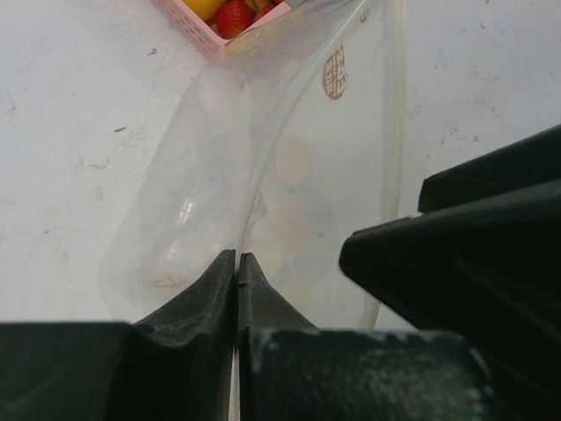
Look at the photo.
Query: From the camera, how far is pixel (349, 171)?
Result: 36.7 cm.
Query: Can you estimate how far pixel (96, 319) is from pixel (325, 92)?
Result: 31.1 cm.
Query: Where along the depth axis is pixel (96, 319), counting from the camera?
Result: 33.5 cm.
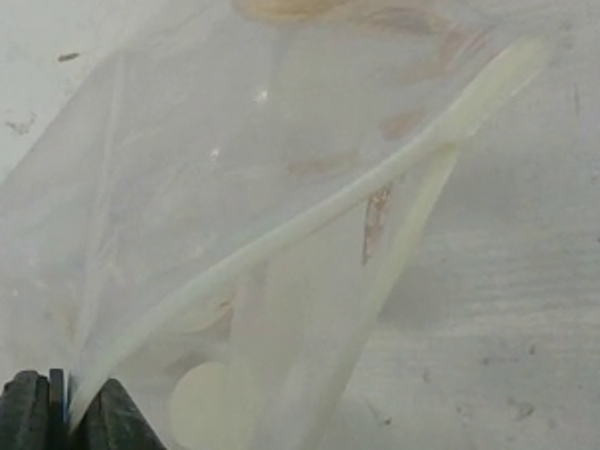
Query: From the camera, how far is pixel (416, 294)?
Result: 32.2 cm.
Query: Can you estimate how far pixel (492, 10) is from pixel (20, 66)?
Result: 22.4 cm.
Query: Where along the depth axis is pixel (20, 66), counting from the camera?
Result: 42.4 cm.
